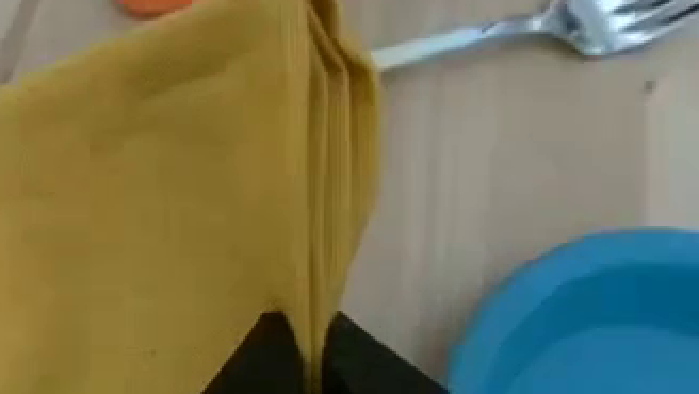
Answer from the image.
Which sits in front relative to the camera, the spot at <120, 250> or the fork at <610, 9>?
spot at <120, 250>
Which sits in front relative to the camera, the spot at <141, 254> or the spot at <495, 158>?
spot at <141, 254>
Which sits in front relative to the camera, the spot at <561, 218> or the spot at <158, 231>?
spot at <158, 231>
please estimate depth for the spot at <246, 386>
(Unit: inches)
3.0
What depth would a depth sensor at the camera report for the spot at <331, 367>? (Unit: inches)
3.3
